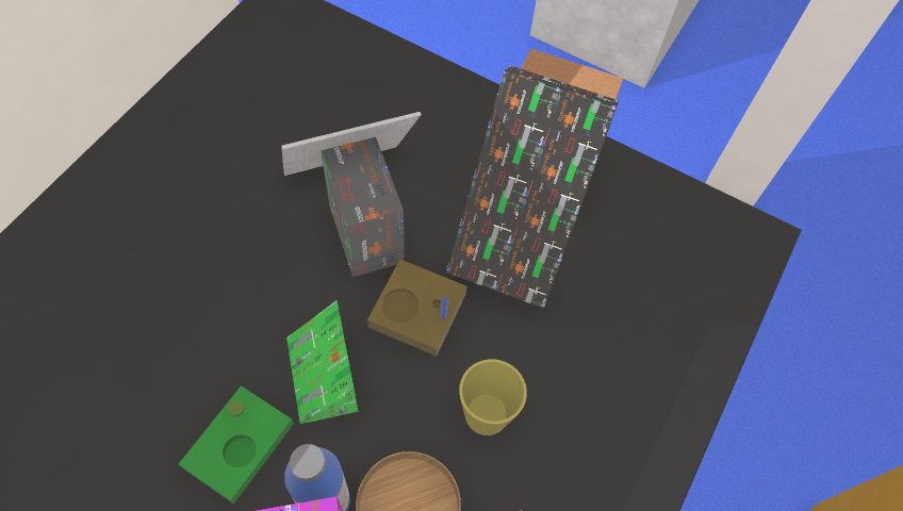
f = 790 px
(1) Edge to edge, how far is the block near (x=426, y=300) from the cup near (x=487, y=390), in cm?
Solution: 6.1
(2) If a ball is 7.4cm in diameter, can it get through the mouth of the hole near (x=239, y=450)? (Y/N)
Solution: N.
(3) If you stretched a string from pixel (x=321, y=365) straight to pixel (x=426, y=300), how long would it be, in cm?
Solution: 14.7
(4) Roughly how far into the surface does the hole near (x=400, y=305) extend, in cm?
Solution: 0.7
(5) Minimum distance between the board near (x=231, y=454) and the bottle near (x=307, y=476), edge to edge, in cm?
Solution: 5.3
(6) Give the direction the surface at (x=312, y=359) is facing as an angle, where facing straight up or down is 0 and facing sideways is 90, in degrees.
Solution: 48
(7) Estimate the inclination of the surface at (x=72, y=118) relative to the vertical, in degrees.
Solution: 0
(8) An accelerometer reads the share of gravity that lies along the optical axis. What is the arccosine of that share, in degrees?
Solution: 29
